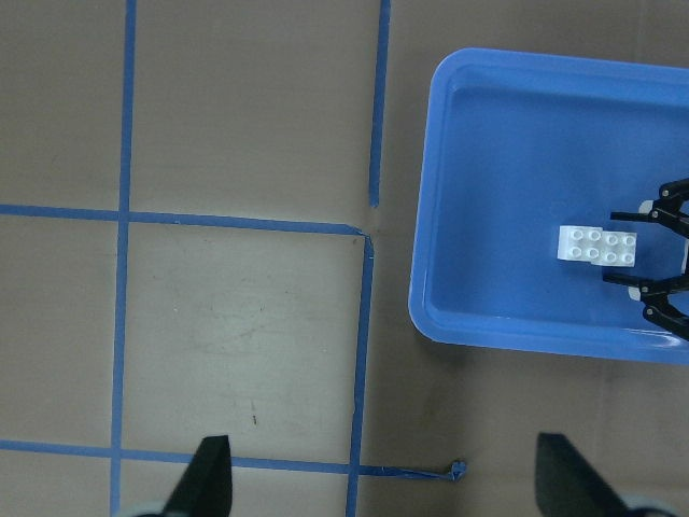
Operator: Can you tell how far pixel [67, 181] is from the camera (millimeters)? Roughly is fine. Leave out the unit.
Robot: 483
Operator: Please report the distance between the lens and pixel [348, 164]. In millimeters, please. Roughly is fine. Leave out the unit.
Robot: 478
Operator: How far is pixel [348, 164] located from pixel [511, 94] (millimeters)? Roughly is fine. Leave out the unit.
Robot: 168
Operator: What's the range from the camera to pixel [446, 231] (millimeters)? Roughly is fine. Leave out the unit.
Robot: 481
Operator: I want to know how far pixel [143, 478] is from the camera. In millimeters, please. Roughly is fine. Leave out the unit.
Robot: 505
